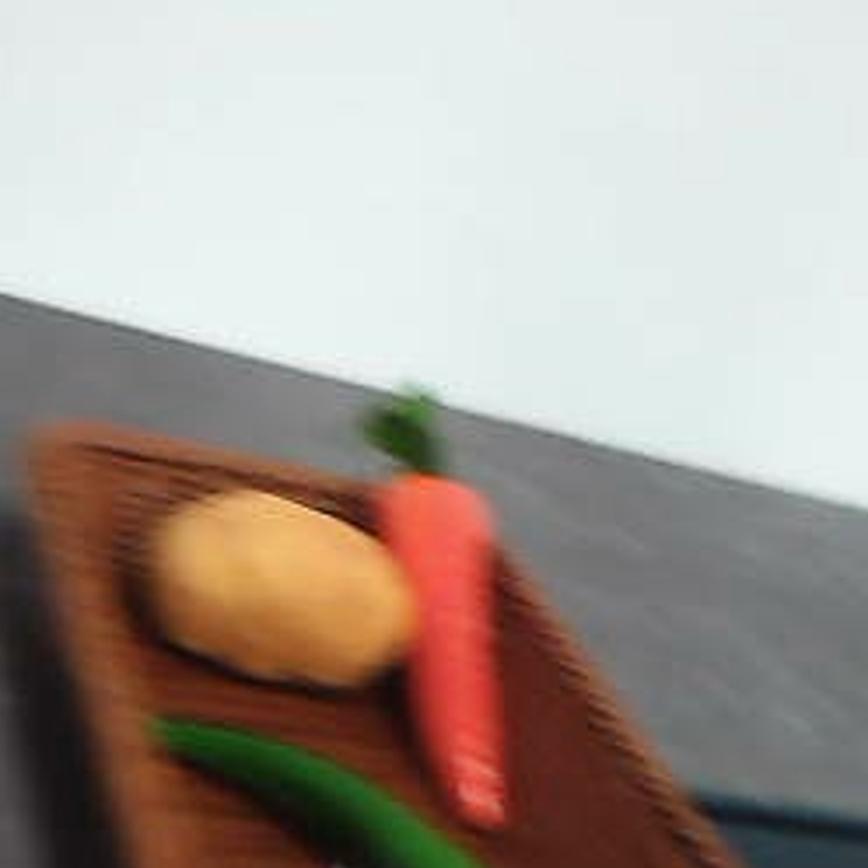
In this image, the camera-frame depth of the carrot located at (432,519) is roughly 57.7 cm.
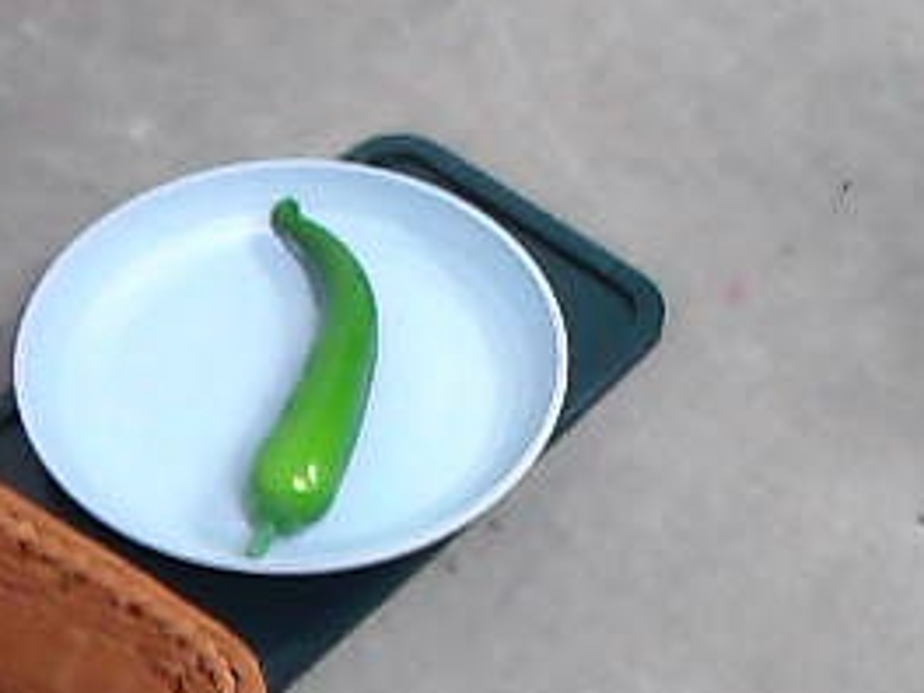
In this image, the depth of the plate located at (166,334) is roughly 62.5 cm.
